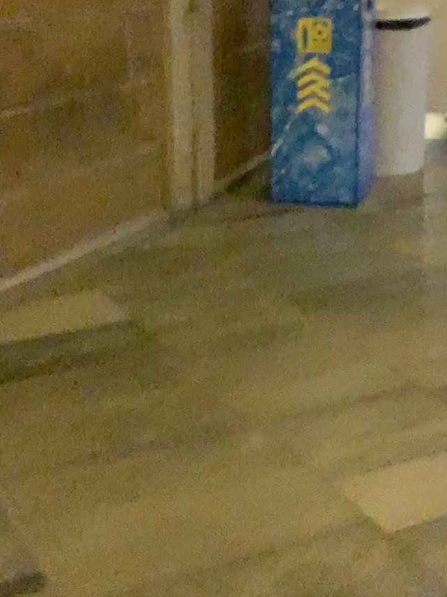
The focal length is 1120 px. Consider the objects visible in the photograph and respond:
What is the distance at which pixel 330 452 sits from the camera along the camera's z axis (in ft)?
8.11

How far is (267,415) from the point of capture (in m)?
2.65

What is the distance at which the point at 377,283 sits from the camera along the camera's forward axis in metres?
3.50

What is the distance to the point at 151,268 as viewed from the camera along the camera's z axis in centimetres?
370

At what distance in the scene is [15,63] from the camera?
3.33m

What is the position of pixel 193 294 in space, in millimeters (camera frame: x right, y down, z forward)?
(-91, -13, 3447)

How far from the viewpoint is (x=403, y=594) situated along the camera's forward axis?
6.47 feet

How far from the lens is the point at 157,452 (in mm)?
2487

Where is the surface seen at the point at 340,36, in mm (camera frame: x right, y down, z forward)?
(449, -999, 4230)

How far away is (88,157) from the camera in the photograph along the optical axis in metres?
3.74

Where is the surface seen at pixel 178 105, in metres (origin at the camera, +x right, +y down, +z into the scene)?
(-0.17, -0.72, 4.15)

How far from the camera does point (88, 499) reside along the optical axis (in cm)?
230
